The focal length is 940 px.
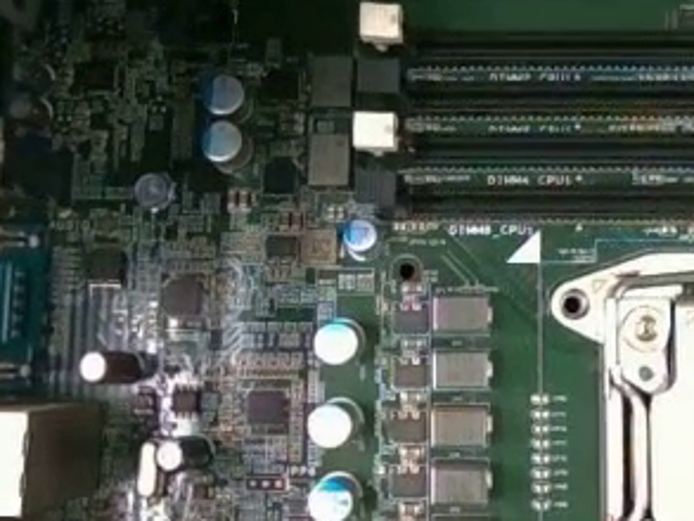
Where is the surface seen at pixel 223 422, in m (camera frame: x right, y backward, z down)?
(-0.022, -0.185, 0.031)

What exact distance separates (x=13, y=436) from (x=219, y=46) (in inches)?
3.25

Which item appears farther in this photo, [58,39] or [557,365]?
[58,39]

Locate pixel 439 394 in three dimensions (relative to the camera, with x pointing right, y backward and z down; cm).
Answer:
(1.8, -17.6, 2.5)

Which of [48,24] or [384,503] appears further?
[48,24]

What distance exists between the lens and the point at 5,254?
19.2 centimetres

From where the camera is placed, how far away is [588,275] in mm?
175

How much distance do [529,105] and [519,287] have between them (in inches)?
1.40

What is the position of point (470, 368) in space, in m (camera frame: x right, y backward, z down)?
(0.023, -0.171, 0.020)

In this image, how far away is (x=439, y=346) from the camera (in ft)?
0.575

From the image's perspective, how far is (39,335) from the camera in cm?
19.2

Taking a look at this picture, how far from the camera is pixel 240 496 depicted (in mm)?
183

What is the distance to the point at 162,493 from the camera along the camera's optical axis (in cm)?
18.5

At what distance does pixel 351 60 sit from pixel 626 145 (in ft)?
0.183

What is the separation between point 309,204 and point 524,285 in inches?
1.76

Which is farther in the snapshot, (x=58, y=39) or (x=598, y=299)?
(x=58, y=39)

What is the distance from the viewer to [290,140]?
188 millimetres

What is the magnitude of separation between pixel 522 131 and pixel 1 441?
10.5 centimetres

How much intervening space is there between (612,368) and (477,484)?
0.106 feet

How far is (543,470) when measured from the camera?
0.173 m

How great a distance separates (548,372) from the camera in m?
0.175
